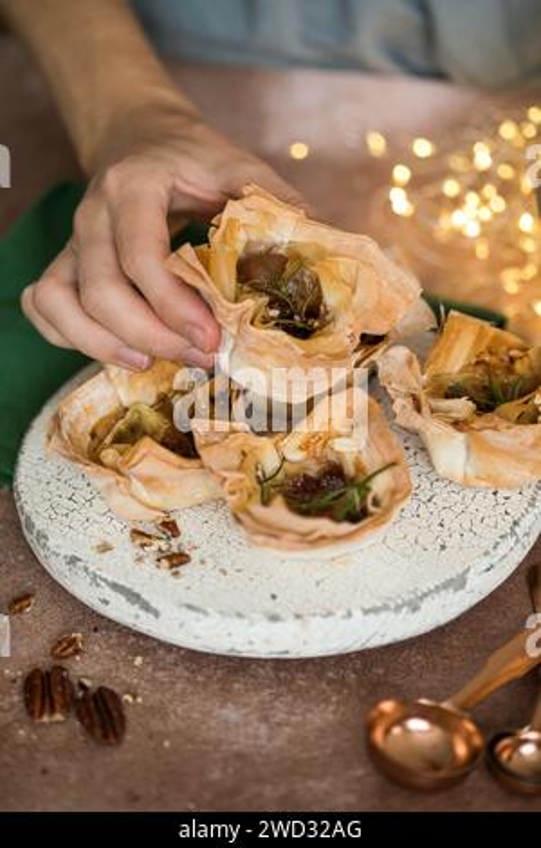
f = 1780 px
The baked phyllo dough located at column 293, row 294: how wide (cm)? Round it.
About 8 cm.

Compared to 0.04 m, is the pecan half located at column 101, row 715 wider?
no

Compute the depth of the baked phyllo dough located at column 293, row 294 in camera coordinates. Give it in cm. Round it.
Around 64 cm.

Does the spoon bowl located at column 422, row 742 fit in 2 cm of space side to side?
no

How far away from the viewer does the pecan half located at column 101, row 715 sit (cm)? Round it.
Maybe 62 cm.

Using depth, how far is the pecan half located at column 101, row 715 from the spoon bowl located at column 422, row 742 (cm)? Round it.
11 cm or so.

